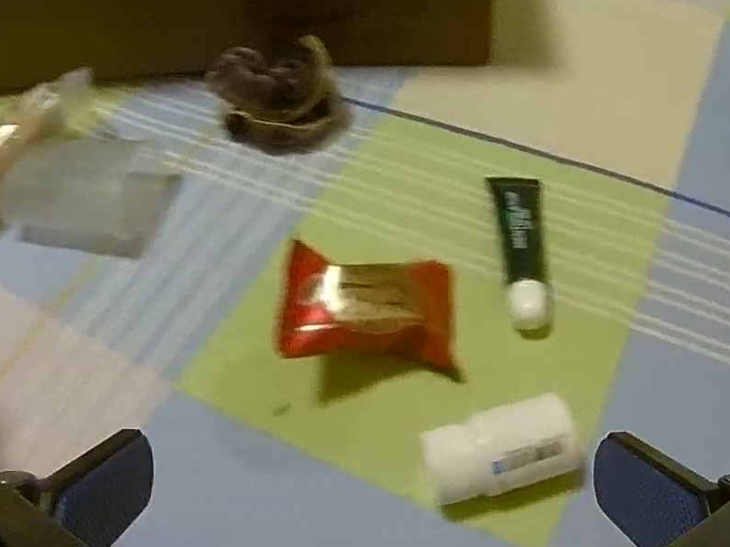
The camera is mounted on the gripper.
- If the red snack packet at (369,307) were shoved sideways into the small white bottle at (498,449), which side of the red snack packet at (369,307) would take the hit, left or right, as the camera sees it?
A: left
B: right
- B
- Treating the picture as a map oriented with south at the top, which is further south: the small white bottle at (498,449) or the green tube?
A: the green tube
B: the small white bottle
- A
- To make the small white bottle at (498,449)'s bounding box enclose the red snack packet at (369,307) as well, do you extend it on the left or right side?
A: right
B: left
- B
